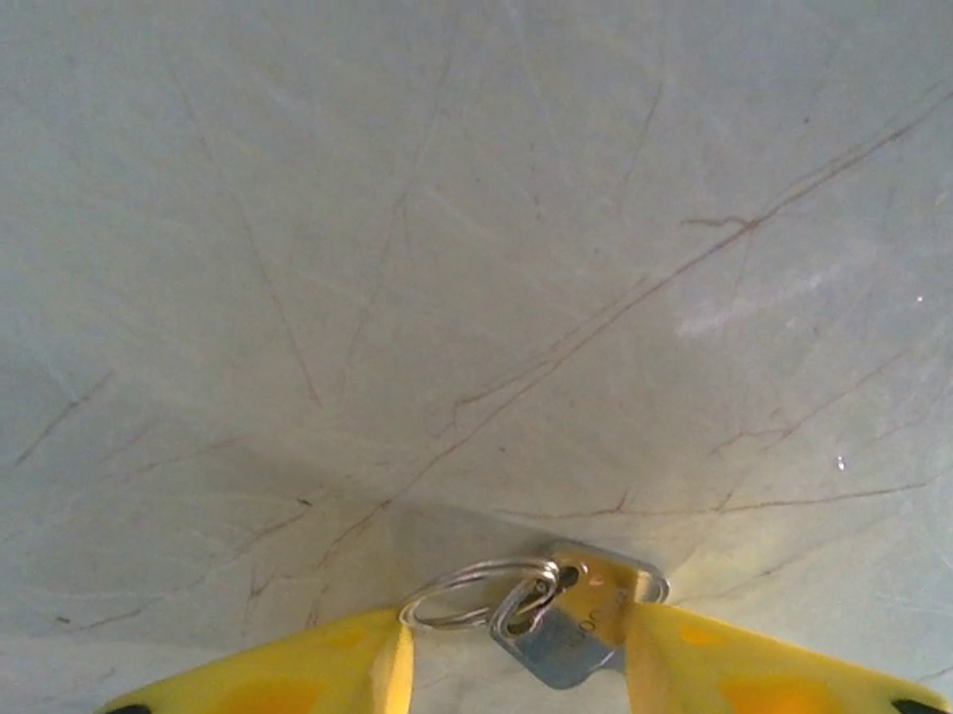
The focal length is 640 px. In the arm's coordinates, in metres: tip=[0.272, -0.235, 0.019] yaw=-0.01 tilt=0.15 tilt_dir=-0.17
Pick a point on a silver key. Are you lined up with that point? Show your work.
Silver key: at (576, 634)
Spot straight below the gripper: (517, 627)
Offset right in the picture: about 0.009 m
Offset up in the picture: about -0.003 m
Picture right, in the arm's axes = (cos(yaw), sin(yaw)) = (cos(-0.01), sin(-0.01)) = (1.000, -0.010)
Picture up, in the arm's axes = (-sin(yaw), cos(yaw)) = (0.010, 1.000)
Move = offset right * picture right + offset up * picture up = 0.009 * (1.000, -0.010) + (-0.003) * (0.010, 1.000) = (0.009, -0.003) m
New position = tip + move = (0.272, -0.235) + (0.009, -0.003) = (0.281, -0.238) m
Length of the move = sqrt(0.009^2 + (-0.003)^2) = 0.009 m
Lined up (within 0.02 m)? 0.009 < 0.02, so yes
